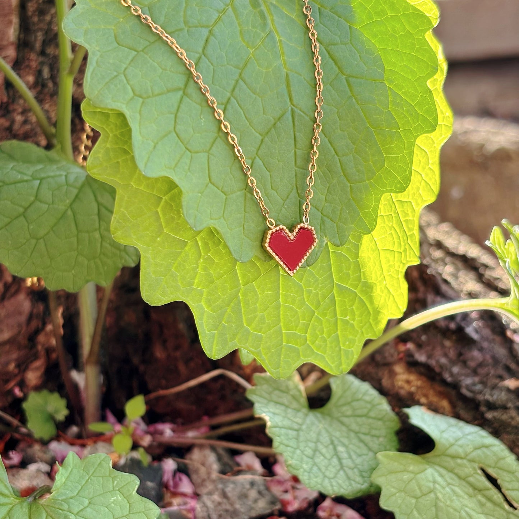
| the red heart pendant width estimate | 11 millimeters |
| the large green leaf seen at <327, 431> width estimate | 41 millimeters |
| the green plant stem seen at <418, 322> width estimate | 3 millimeters |
